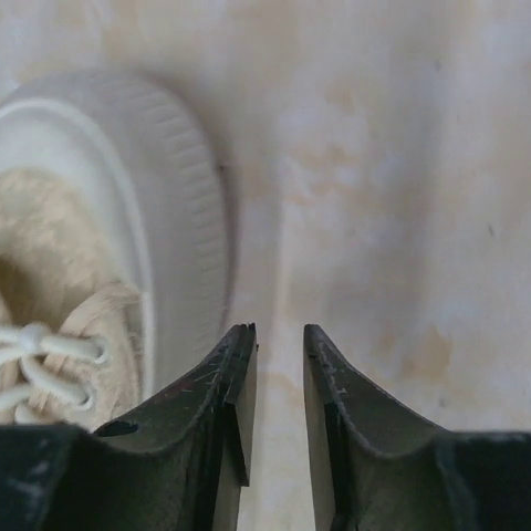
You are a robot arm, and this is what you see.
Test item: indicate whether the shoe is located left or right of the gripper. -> left
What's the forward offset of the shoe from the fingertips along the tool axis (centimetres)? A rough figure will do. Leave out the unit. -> 2
